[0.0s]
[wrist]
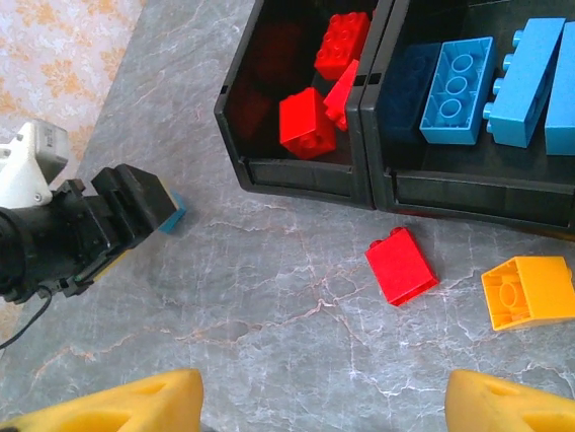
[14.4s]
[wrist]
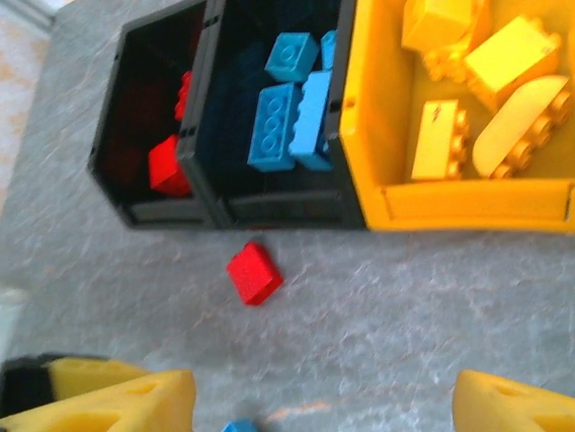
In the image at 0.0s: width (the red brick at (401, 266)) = 3 cm
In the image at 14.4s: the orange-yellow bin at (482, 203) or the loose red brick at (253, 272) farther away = the loose red brick
